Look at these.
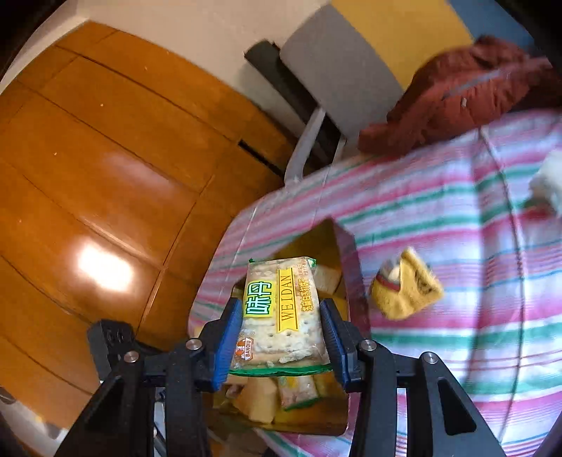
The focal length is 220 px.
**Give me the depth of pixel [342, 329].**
The camera is 3.3 in from pixel [342, 329].

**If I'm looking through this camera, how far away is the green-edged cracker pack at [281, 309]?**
About 4.4 in.

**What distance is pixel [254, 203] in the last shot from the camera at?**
It's roughly 30.5 in from the lens.

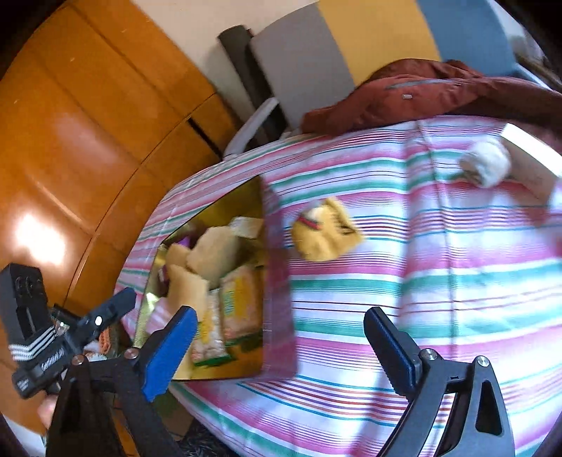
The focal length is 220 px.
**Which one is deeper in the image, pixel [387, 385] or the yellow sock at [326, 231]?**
That's the yellow sock at [326, 231].

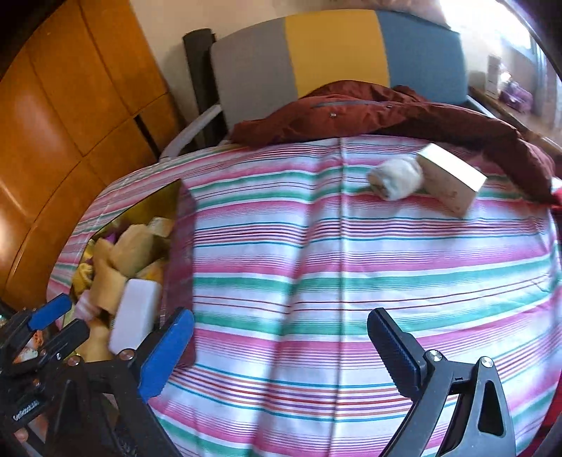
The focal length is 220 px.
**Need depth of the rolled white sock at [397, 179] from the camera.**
Its depth is about 8.5 in.

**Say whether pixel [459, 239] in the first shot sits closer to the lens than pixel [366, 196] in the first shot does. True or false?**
True

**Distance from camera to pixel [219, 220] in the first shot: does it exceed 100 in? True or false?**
False

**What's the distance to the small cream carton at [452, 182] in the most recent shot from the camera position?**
The small cream carton at [452, 182] in the most recent shot sits about 7.5 in away.

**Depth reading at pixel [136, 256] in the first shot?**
I'd estimate 30.5 in.

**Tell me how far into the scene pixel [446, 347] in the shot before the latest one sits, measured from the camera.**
That's 4.8 in.

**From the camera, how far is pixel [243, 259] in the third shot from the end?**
24.0 in from the camera.

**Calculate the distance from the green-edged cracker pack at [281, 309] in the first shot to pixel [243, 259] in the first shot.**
Straight line: 20.0 in.

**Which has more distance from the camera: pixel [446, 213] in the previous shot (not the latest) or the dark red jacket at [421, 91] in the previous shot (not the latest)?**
The dark red jacket at [421, 91] in the previous shot (not the latest) is more distant.

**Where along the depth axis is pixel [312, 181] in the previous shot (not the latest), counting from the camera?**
That's 12.6 in.

